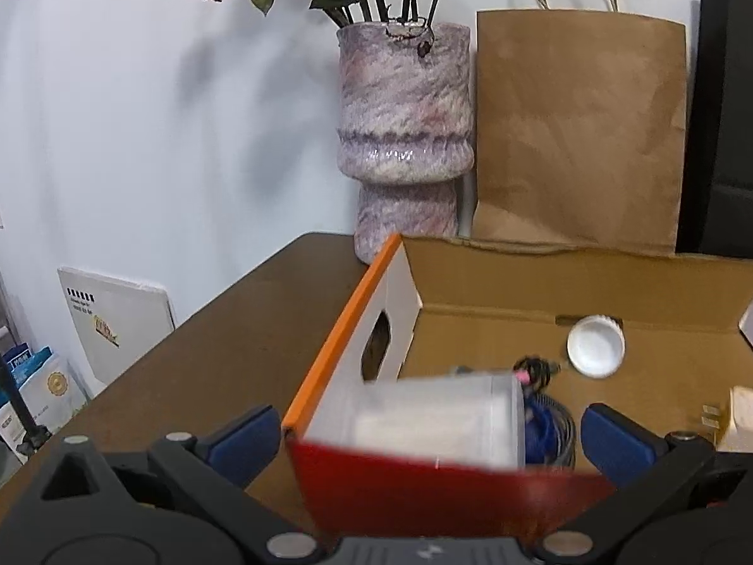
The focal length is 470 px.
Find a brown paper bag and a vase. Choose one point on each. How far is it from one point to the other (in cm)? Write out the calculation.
Brown paper bag: at (580, 95), depth ≈ 39.4 cm
Vase: at (404, 78), depth ≈ 37.1 cm
Gap in the image plane ≈ 16.0 cm
Depth gap = 39.4 - 37.1 = 2.3 cm
Total distance = √(gap in the image plane² + depth gap²) = √(16.0² + 2.3²) = 16.2 cm
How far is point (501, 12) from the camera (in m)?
0.397
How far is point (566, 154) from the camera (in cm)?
41.5
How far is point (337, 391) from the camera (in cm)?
22.0
